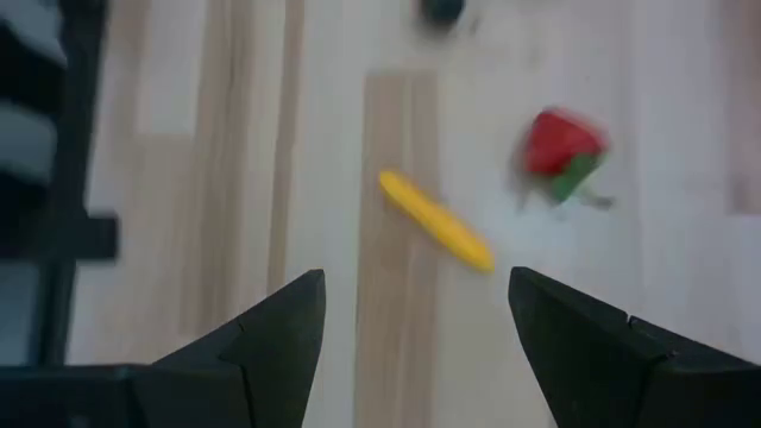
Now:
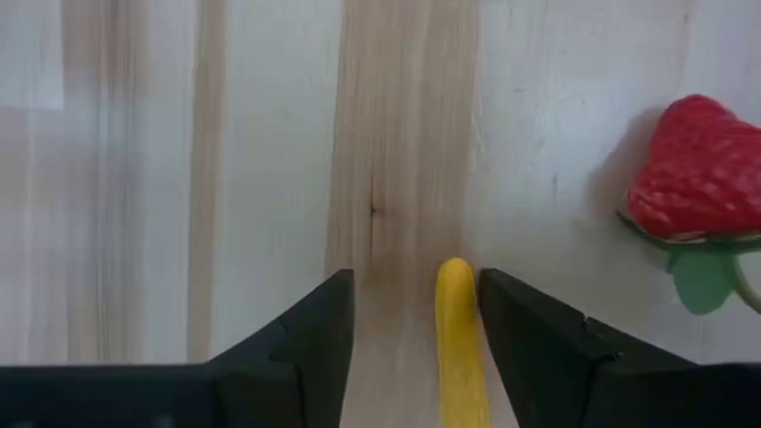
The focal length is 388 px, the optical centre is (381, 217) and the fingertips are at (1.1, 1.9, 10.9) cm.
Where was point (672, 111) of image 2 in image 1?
[537, 119]
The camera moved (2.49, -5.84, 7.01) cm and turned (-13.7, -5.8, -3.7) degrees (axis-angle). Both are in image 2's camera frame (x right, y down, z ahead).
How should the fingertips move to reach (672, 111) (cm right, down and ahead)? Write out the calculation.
Match in image 1: (537, 119)
Lens distortion: small
Without the rotation = (537, 119) rotated by (13.7, 5.8, 3.7) degrees = (613, 17)
Parallax in y = 17 - 111 = -94 px
Pixels from centre = 17 - 217 = -200 px
Depth = (focal length * move down - pixels from centre * move ahead) / parallax = (388 * (-5.84) - (-200) * 7.01) / (-94) = (-2265.92 - (-1402)) / (-94) = -863.92 / (-94) = 9.2 cm
Right of the camera = (x - centre x) * depth / focal length = (672 - 381) * 9.2 / 388 = 6.9 cm
Down from the camera = (y - centre y) * depth / focal length = (111 - 217) * 9.2 / 388 = -2.5 cm
From the fingertips = (right, down, depth) - fingertips = (6.9, -2.5, 9.2) - (1.1, 1.9, 10.9) = (5.8, -4.4, -1.7) cm
If I closed now, would that point be between the fingertips? no
